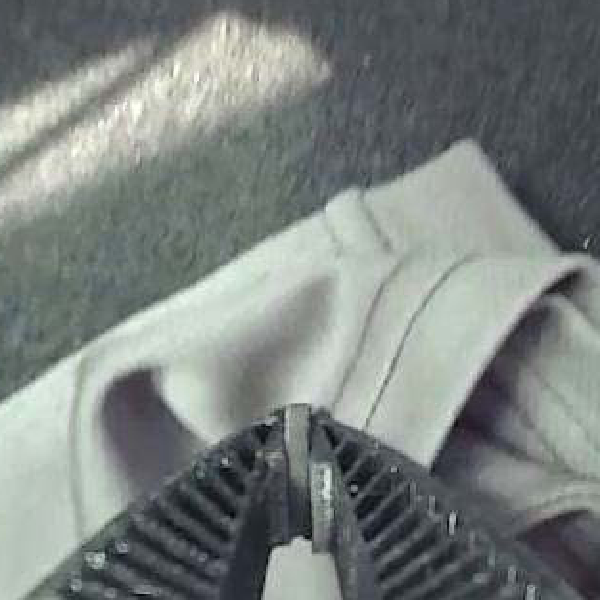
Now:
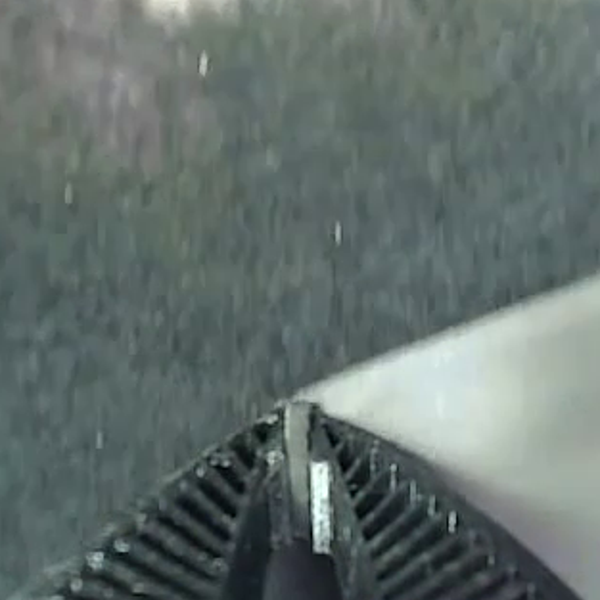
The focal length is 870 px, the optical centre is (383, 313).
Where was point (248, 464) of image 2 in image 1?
on the gripper
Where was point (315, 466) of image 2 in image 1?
moved
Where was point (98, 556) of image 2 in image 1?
on the gripper
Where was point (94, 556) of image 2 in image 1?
on the gripper
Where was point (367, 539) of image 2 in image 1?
on the gripper
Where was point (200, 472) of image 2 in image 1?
on the gripper
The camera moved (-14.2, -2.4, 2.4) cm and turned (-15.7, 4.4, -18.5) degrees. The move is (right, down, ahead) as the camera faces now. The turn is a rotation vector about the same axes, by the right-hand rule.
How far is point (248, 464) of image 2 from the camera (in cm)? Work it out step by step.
Same point in image 1: it moves with the camera, so can't triangulate
Estimated depth ≈ 12.0 cm
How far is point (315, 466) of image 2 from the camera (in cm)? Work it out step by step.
Same point in image 1: it moved, so can't triangulate
Estimated depth ≈ 12.2 cm
